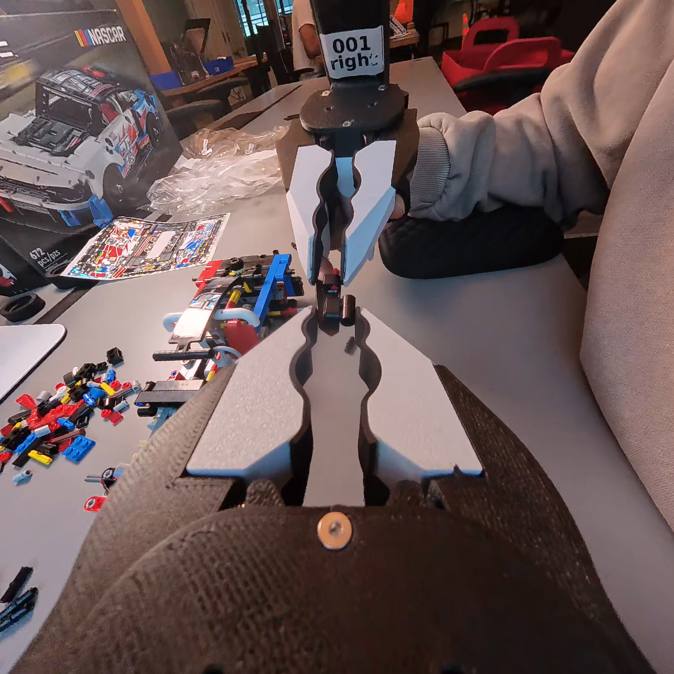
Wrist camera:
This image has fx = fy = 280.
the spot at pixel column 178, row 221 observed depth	51 centimeters
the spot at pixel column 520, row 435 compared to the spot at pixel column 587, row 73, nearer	the spot at pixel column 520, row 435
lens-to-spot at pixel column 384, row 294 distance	29 centimeters
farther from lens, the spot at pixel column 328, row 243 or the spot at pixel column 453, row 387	the spot at pixel column 328, row 243
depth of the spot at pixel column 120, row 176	49 centimeters
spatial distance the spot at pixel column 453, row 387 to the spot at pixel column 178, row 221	58 centimeters
